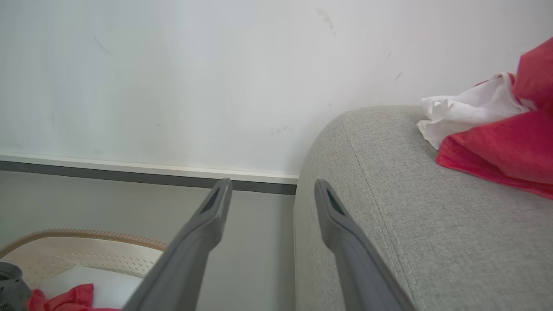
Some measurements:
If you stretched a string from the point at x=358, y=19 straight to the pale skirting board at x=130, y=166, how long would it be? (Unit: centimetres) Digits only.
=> 63
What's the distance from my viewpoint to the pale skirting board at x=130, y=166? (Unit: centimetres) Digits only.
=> 56
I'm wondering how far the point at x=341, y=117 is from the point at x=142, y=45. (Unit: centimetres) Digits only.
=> 39
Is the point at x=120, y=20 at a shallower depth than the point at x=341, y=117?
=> No
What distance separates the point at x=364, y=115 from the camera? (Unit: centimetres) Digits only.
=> 28
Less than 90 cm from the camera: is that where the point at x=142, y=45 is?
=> Yes
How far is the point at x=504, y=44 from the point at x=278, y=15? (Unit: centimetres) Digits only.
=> 41
